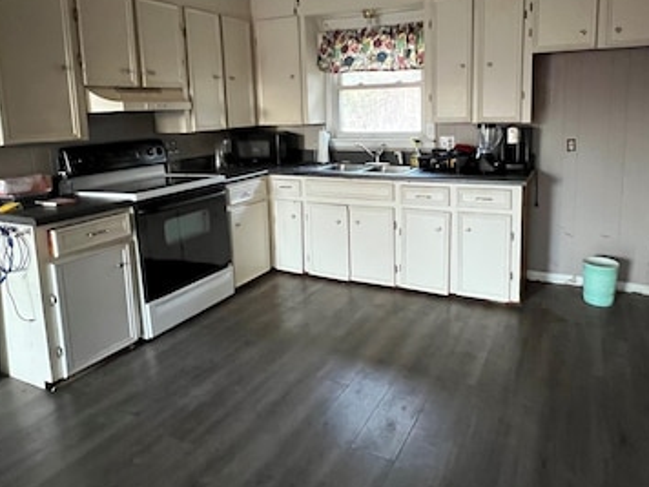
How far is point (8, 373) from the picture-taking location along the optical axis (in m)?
2.85

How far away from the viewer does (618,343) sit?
2.65m

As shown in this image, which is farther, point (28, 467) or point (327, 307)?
point (327, 307)

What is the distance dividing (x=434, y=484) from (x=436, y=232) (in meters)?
1.78

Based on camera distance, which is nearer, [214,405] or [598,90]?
[214,405]

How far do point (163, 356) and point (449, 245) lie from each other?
6.39ft

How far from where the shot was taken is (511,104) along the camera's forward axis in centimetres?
309

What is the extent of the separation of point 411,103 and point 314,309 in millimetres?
1882

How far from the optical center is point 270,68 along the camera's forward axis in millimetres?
3952

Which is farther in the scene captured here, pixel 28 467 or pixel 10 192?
pixel 10 192

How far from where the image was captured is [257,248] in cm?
389

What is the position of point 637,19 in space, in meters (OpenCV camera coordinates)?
(1.96, -1.40, 2.57)

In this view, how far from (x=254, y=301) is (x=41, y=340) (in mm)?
1318

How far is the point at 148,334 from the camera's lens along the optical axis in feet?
10.0

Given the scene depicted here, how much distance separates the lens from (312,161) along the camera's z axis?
425 centimetres

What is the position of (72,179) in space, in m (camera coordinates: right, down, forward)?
(-1.58, -0.43, 3.08)

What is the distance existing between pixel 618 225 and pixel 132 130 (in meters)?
3.61

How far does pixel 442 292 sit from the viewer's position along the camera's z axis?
11.1 feet

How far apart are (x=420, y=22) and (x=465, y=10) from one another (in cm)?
52

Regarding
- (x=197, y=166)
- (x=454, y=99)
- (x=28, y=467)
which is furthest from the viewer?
(x=197, y=166)

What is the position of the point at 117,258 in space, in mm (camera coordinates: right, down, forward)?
(-1164, 53, 2830)

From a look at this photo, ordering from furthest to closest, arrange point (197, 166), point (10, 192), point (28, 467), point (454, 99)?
1. point (197, 166)
2. point (454, 99)
3. point (10, 192)
4. point (28, 467)

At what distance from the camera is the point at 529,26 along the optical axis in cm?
289
